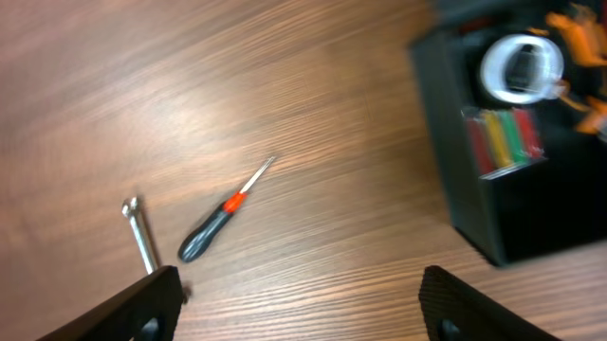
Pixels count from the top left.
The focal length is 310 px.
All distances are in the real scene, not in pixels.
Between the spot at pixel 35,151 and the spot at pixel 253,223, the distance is 0.24 meters.
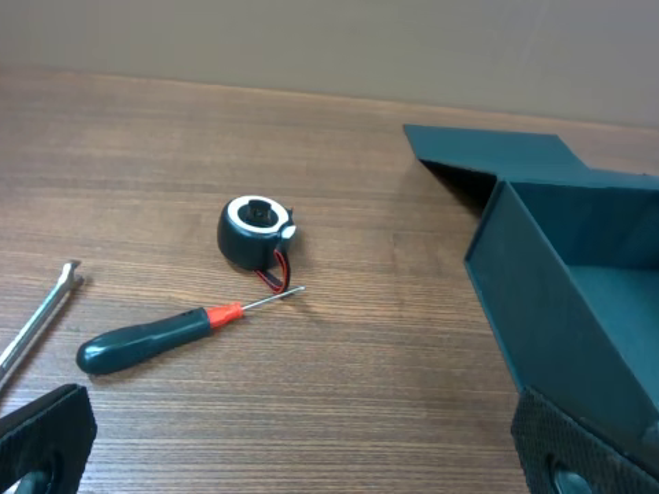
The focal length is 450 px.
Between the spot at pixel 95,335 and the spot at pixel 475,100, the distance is 0.54 meters.
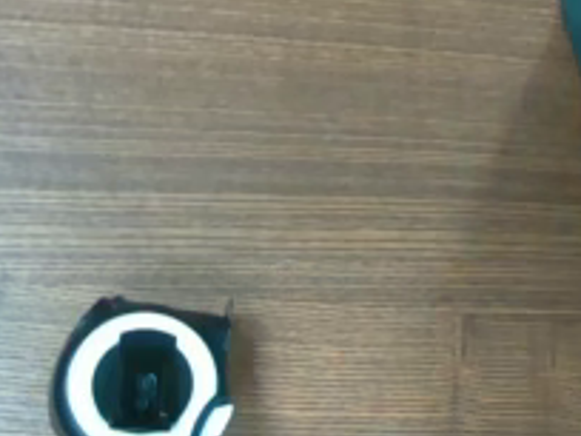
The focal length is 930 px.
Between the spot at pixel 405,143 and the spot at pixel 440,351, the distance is 0.08 meters.
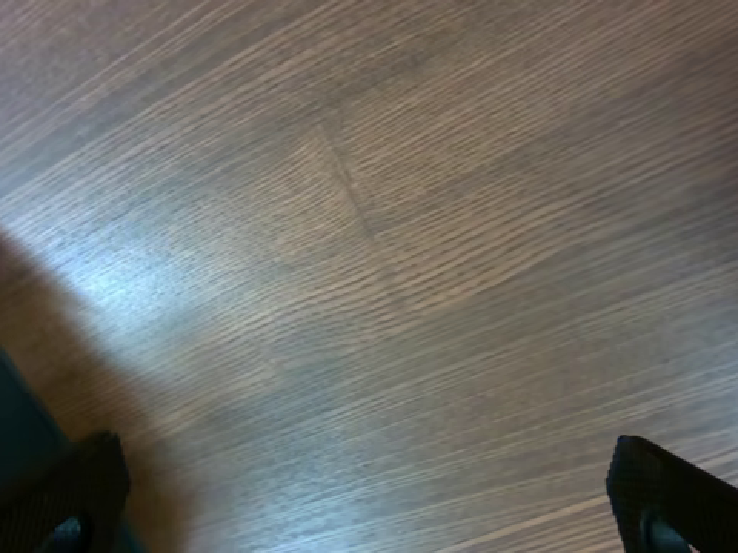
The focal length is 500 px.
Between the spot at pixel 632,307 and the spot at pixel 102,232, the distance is 0.26 meters.
